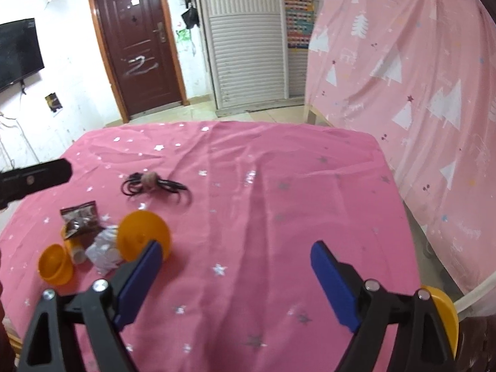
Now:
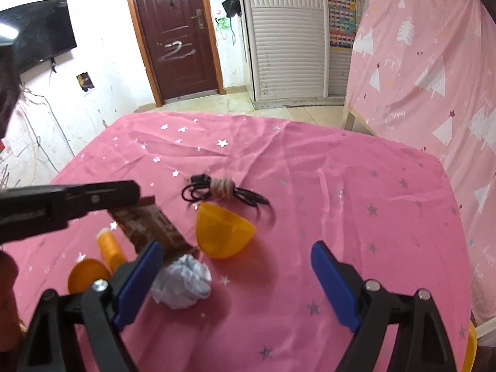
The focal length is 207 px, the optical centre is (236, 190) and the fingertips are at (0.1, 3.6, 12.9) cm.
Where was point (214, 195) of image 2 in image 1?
[146, 188]
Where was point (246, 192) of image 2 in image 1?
[169, 182]
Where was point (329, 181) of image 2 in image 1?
[244, 167]
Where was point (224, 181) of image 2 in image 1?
[149, 175]
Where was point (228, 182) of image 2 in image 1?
[153, 175]
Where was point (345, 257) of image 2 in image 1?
[250, 227]
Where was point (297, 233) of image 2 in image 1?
[208, 210]
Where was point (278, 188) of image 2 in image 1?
[197, 177]
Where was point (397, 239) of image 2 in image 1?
[310, 209]
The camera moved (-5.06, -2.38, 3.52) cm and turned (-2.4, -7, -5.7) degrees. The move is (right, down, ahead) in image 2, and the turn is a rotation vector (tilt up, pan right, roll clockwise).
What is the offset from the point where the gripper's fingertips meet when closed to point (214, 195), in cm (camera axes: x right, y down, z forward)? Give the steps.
In image 1: (146, 188)
Lens distortion: too large to triangulate
Estimated depth ≈ 17.6 cm
Right of the camera = (x - centre x) × depth / focal length = (214 - 236) × 17.6 / 207 = -1.9 cm
Down from the camera = (y - centre y) × depth / focal length = (195 - 190) × 17.6 / 207 = 0.4 cm
Offset = (right, down, depth) - fingertips = (-1.9, 0.4, 17.6) - (0.1, 3.6, 12.9) = (-2.0, -3.2, 4.7) cm
If I closed now, would that point be between the fingertips? no
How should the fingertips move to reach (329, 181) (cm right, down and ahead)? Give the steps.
In image 1: (244, 167)
Lens distortion: too large to triangulate
Estimated depth ≈ 18.3 cm
Right of the camera ≈ 8.9 cm
Down from the camera ≈ -0.9 cm
Offset = (right, down, depth) - fingertips = (8.9, -0.9, 18.3) - (0.1, 3.6, 12.9) = (8.8, -4.5, 5.4) cm
If I closed now, would that point be between the fingertips? no
